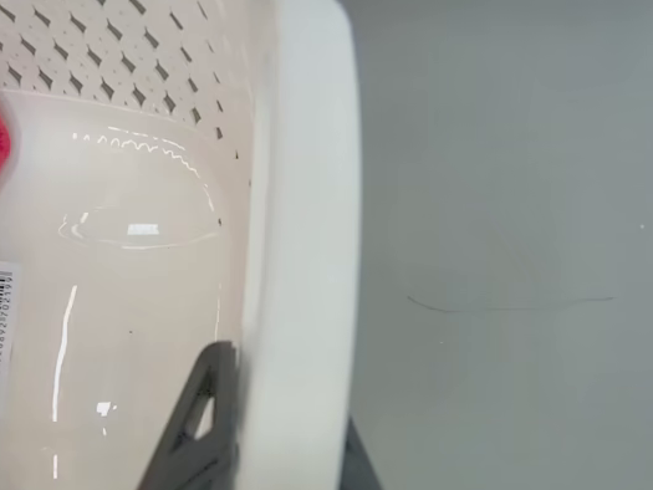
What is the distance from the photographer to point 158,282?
0.696 ft

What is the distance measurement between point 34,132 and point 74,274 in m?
0.053

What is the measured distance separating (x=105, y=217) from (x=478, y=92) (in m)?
0.155

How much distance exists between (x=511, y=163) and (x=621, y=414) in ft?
0.338

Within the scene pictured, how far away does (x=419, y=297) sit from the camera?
0.791 feet

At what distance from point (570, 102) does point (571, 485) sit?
148mm

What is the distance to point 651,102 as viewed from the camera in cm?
26.3

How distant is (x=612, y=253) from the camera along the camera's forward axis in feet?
0.816

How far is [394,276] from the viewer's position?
0.796 feet

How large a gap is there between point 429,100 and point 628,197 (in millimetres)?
85

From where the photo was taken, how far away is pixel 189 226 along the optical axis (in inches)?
8.47

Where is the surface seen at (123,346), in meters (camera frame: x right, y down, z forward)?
(-0.071, 0.035, 0.206)

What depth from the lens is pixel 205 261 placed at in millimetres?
214

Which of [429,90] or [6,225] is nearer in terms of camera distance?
[6,225]

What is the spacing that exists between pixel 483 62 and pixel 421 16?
32 millimetres

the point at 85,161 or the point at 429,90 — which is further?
the point at 429,90

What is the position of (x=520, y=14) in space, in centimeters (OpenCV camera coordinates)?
(7.8, -9.3, 27.0)

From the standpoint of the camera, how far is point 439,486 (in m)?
0.225

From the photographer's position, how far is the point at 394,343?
0.237 m

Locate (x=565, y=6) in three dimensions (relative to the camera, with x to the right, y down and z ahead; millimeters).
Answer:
(96, -96, 271)
